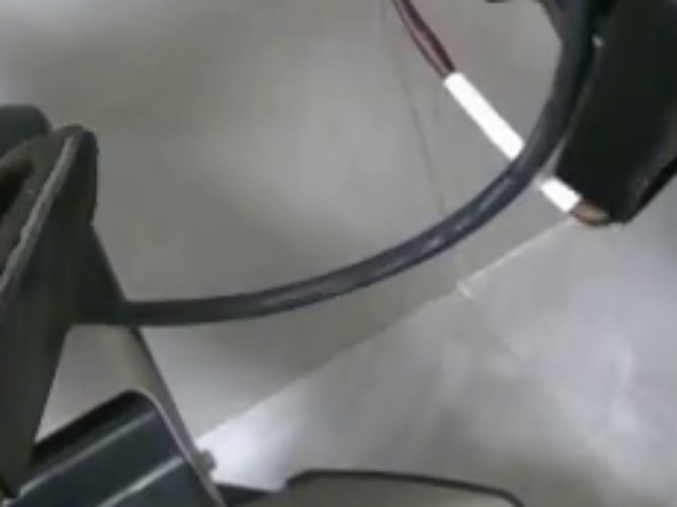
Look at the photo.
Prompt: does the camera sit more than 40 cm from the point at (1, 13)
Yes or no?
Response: yes

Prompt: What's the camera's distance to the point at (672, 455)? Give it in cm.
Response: about 82.8 cm

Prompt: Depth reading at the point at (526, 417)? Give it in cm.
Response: about 90.4 cm

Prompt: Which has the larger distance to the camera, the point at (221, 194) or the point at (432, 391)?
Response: the point at (432, 391)

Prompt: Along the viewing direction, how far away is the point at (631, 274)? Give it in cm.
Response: about 93.9 cm

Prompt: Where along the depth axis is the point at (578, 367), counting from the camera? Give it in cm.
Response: about 90.9 cm

